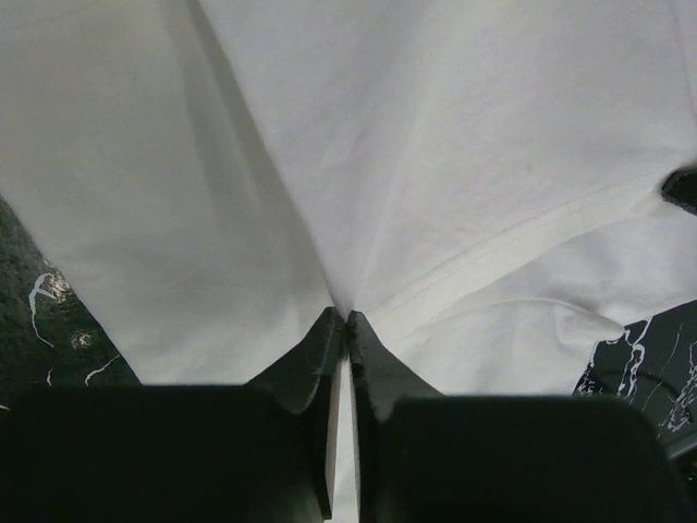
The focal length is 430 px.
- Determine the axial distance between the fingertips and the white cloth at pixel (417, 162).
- ~5.7 cm
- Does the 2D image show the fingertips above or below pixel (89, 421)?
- Above
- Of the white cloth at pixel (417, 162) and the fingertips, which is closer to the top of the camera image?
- The white cloth at pixel (417, 162)
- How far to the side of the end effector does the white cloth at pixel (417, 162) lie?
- Right 2.8 cm
